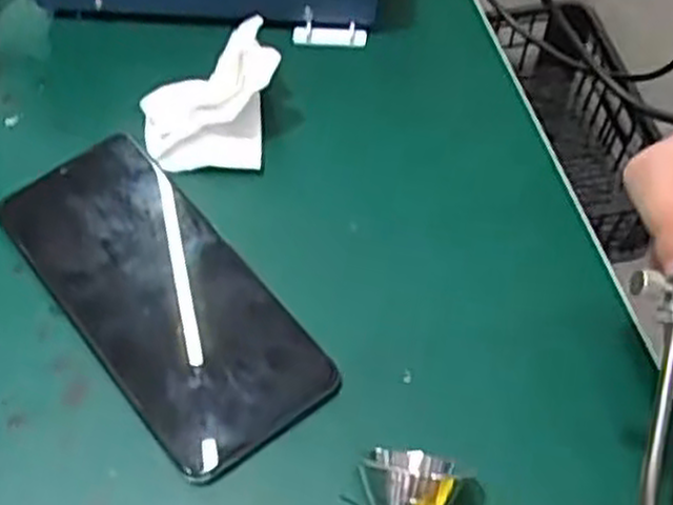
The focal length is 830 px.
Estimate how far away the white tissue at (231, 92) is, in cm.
38.3
